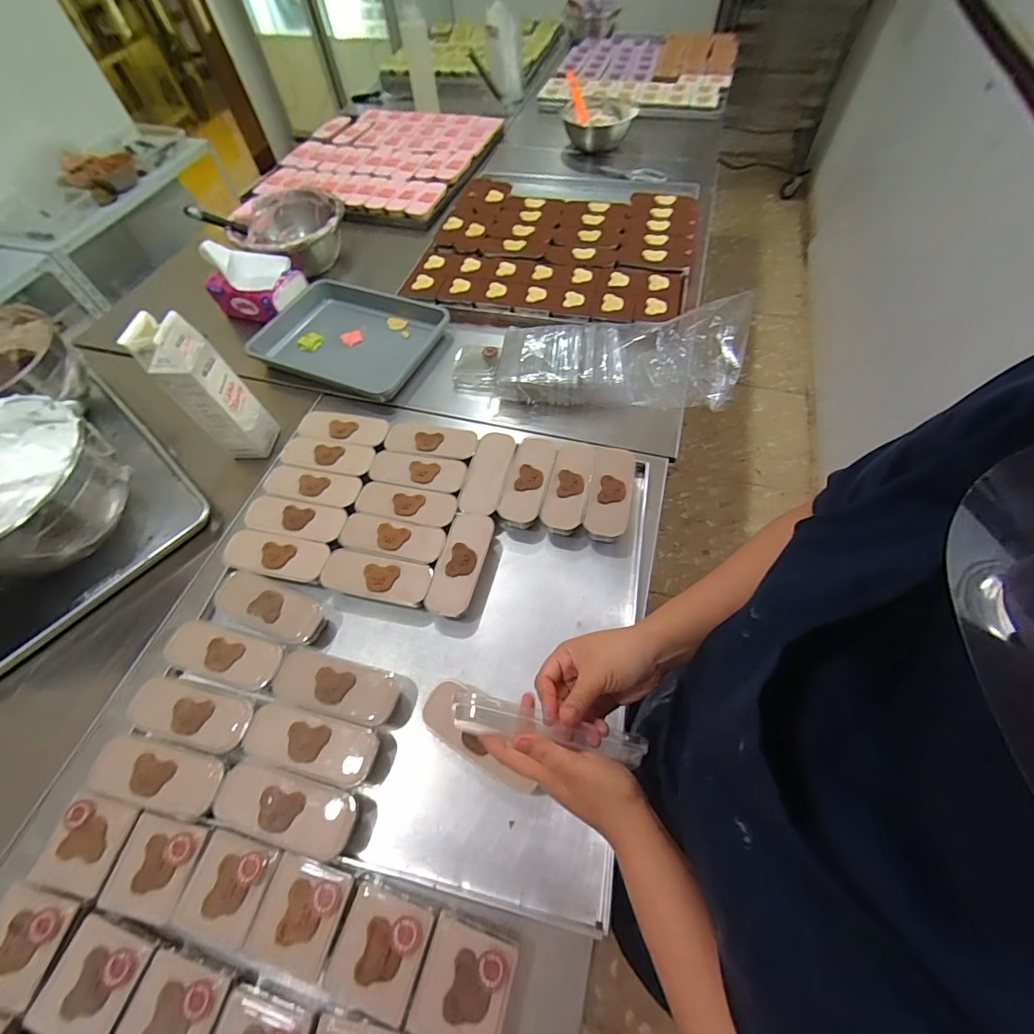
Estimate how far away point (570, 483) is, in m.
0.704
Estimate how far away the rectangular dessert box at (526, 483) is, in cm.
72.9
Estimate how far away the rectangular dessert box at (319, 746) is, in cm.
55.1
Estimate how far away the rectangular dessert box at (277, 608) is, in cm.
63.2
